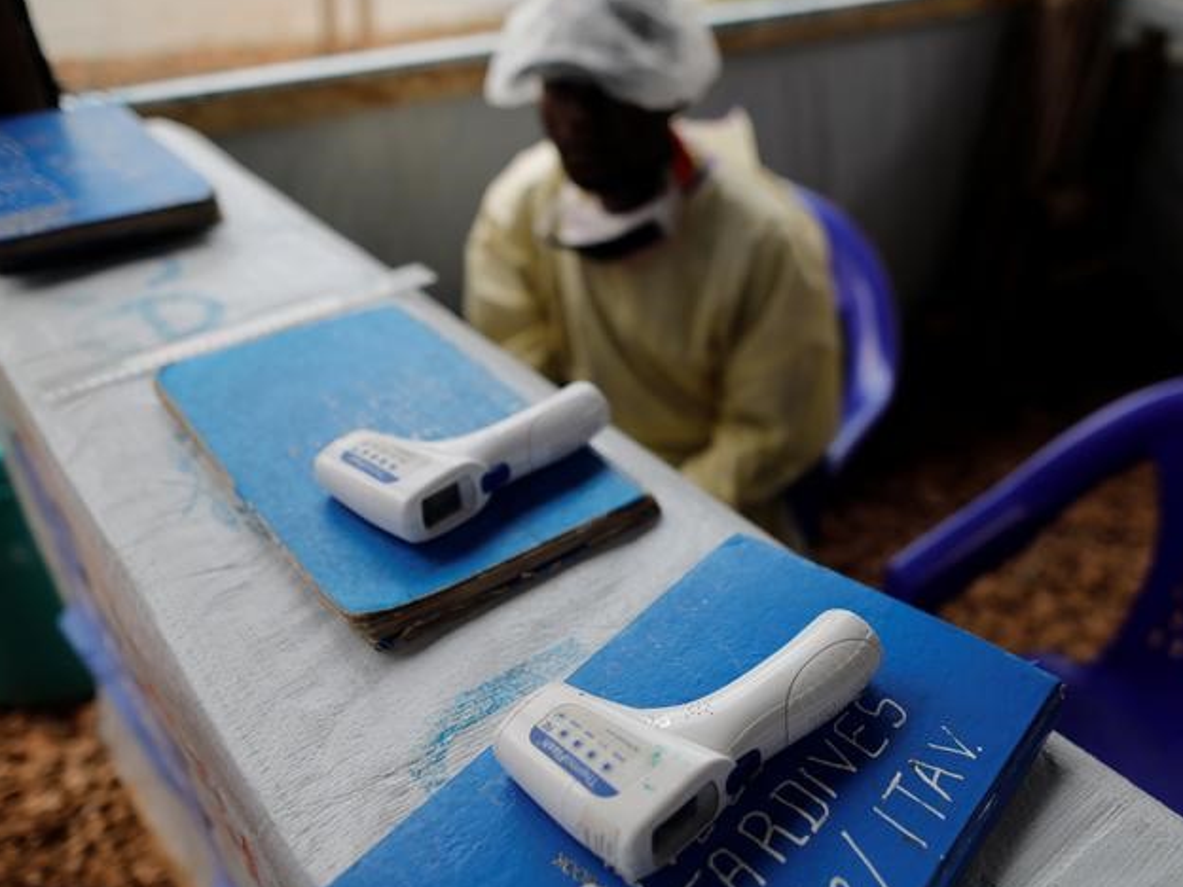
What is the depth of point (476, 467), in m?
0.694
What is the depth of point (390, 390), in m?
0.757
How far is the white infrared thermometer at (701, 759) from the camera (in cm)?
51.5
